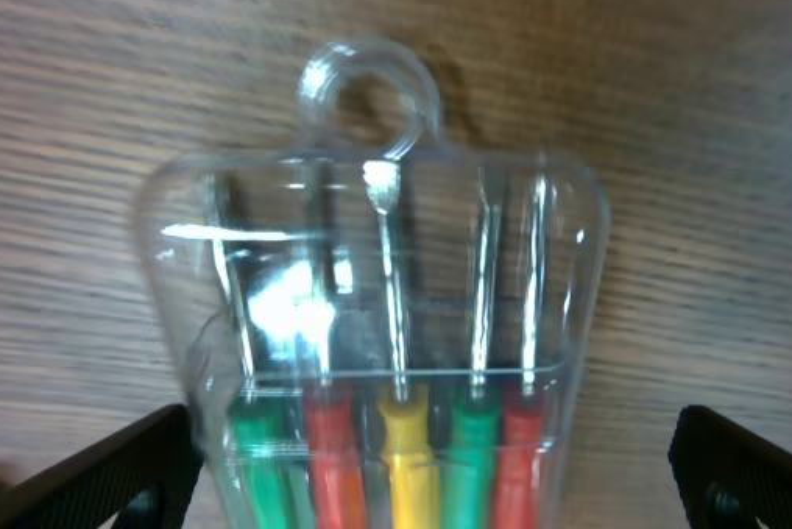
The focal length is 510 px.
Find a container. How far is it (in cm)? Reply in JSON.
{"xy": [374, 273], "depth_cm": 10.0}
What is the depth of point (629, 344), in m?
0.111
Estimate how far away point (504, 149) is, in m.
0.089
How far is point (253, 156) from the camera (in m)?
0.089
